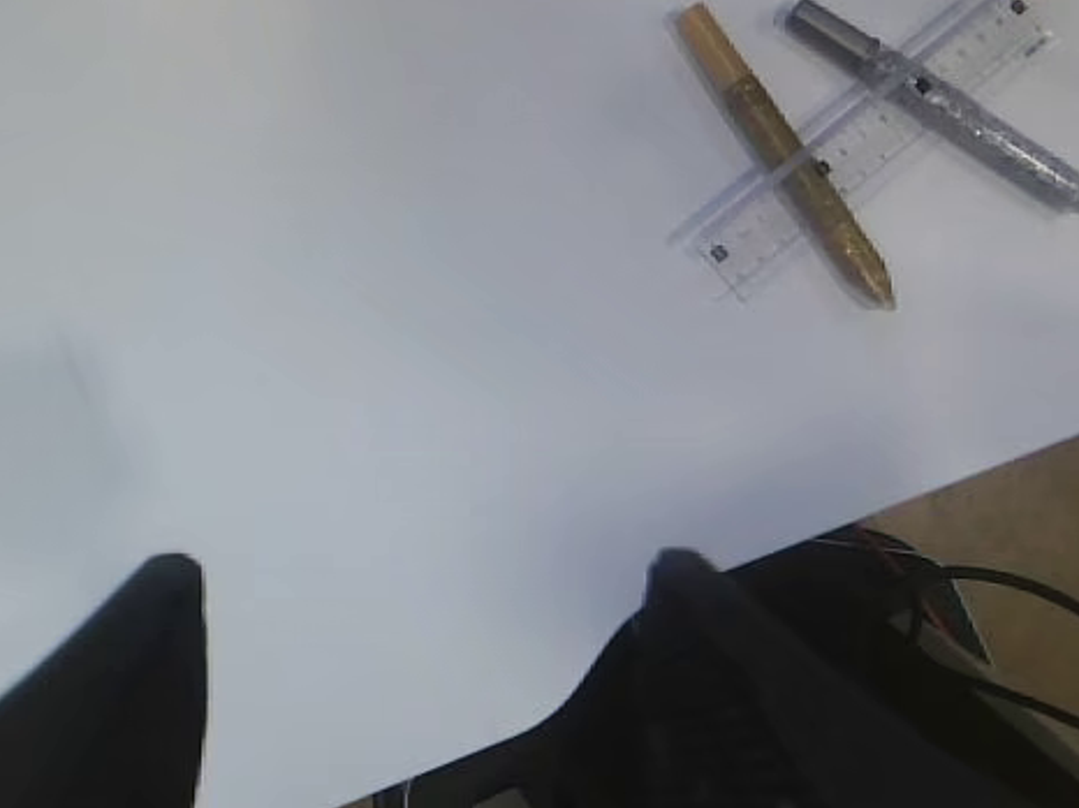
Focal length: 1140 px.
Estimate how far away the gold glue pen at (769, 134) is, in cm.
41.2
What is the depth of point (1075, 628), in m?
1.22
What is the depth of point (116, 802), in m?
0.09
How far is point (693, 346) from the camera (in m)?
0.40
